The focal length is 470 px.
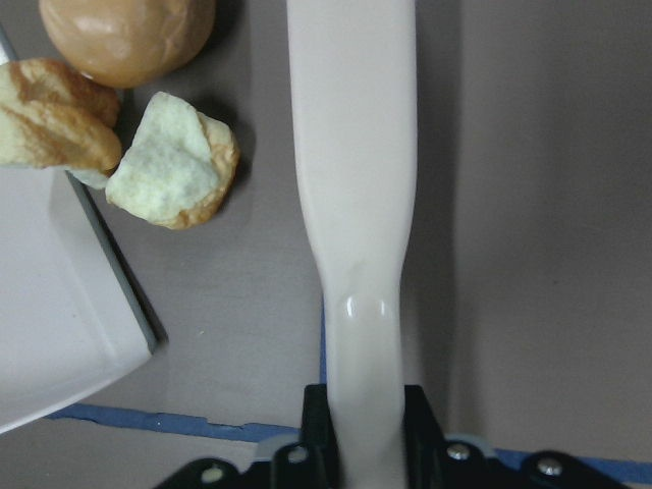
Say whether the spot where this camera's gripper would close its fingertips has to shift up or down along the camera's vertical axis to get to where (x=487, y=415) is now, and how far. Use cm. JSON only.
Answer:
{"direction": "down", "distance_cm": 2.1}

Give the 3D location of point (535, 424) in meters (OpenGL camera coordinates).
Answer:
(0.095, -0.082, -0.216)

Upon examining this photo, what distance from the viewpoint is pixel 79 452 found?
0.811 feet

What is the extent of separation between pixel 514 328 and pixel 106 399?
8.10 inches

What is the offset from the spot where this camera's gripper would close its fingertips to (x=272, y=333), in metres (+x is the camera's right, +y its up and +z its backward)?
(-0.039, 0.014, -0.071)

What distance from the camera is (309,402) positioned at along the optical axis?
0.475 ft

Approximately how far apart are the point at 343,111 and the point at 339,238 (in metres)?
0.038

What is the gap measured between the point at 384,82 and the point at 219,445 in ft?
0.627

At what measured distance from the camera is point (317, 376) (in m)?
0.229

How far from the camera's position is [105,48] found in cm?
19.2

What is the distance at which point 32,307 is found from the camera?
0.248 metres

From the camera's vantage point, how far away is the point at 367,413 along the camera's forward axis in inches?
5.50

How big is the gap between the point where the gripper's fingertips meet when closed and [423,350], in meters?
0.070

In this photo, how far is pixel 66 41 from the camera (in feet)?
0.620

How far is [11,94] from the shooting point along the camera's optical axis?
0.190m

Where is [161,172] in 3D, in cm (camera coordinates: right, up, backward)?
(-7.0, 3.0, -19.9)

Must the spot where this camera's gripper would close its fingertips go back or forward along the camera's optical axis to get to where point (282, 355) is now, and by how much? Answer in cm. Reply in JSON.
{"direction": "forward", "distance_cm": 7.0}

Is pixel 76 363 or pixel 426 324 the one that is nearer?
pixel 426 324

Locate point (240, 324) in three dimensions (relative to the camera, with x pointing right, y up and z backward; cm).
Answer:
(-4.3, -3.9, -23.3)

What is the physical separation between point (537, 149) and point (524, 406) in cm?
11.7

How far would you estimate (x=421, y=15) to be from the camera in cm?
21.6

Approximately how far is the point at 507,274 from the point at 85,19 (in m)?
0.207

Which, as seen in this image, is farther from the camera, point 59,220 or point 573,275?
point 59,220

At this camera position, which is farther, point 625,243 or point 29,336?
point 29,336

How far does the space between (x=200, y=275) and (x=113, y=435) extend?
0.316ft
